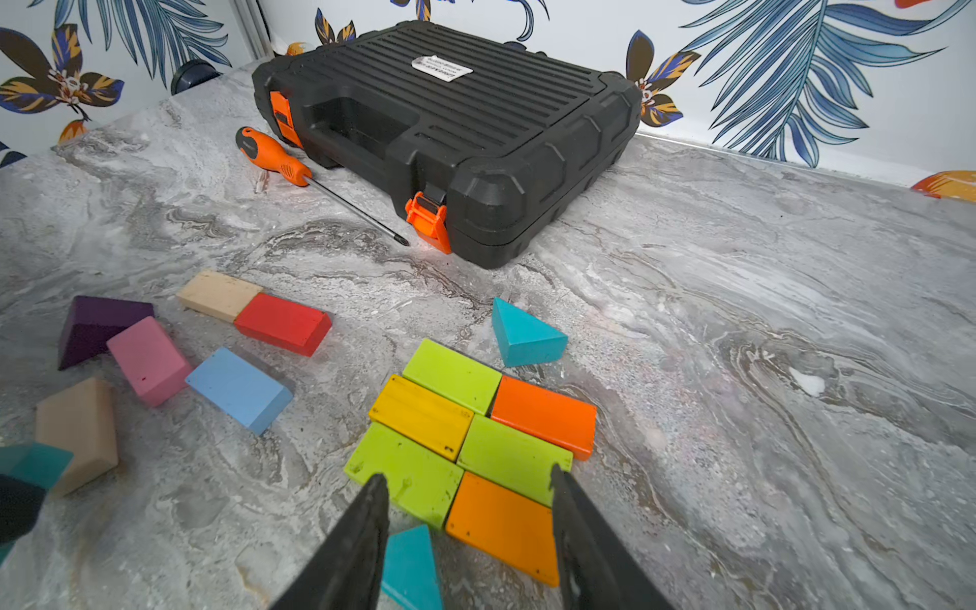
I need to move sideways to line up with the teal wedge at pixel [523, 332], and the move is 0.03 m right.
The approach depth from the fingertips to the teal wedge at pixel [523, 332] is about 0.13 m.
